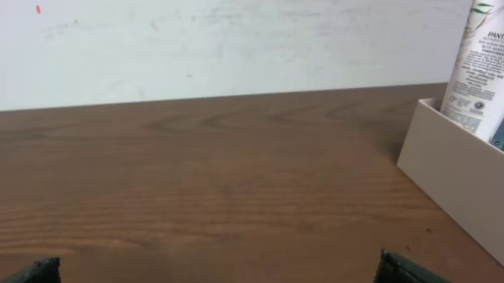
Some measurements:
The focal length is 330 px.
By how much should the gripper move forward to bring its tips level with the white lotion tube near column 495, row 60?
Around 23.2 centimeters to go.
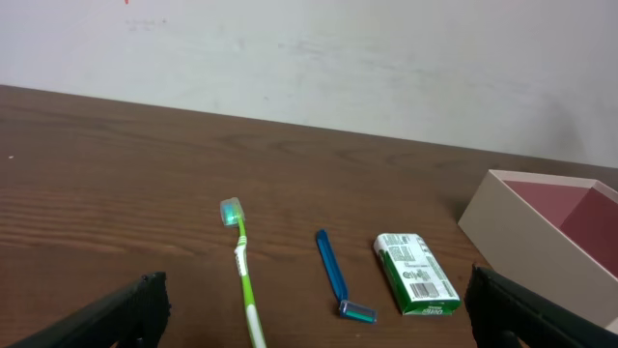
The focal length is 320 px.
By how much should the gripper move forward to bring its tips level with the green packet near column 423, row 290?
Around 14.2 centimeters to go.
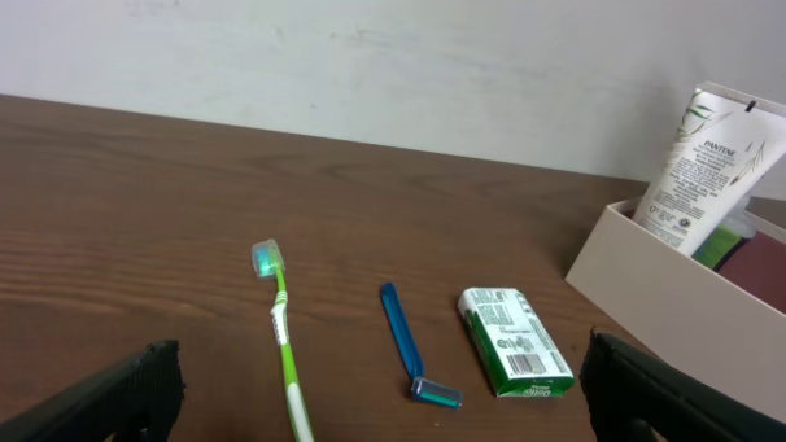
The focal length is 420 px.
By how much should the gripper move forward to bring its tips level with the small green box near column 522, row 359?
Around 14.6 centimeters to go.
